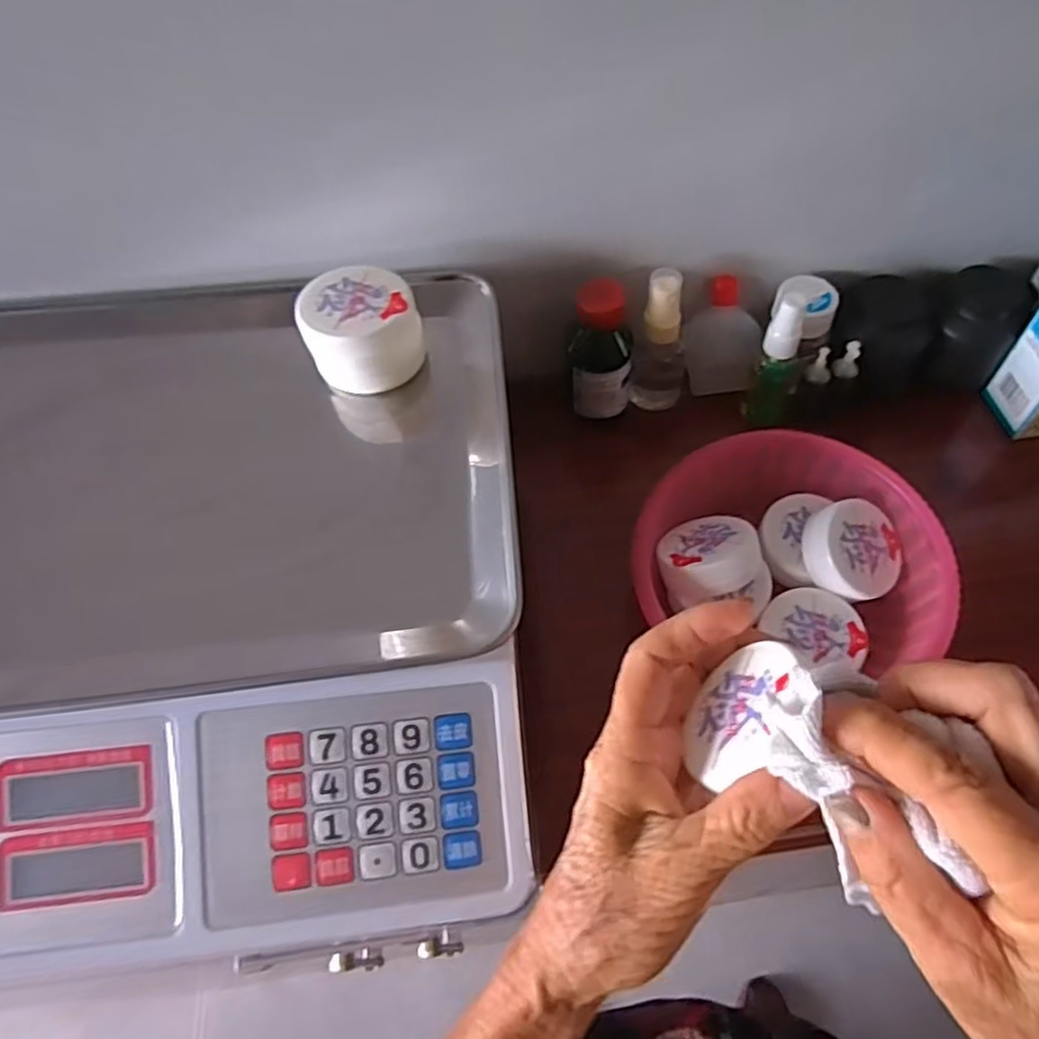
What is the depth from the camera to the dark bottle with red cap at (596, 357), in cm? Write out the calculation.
Opposite edges: (600, 277), (600, 420)
True size across the view: about 9.0 cm
Size in pixels = 420 - 277 = 143 px
Focal length: about 720 px
Distance = focal length * true size / size in pixels = 720 * 9.0 / 143 = 45.3 cm
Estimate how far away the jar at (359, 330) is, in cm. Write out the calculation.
Opposite edges: (296, 327), (423, 327)
True size across the view: about 6.7 cm
Size in pixels = 423 - 296 = 127 px
Distance = focal length * true size / size in pixels = 720 * 6.7 / 127 = 38.0 cm
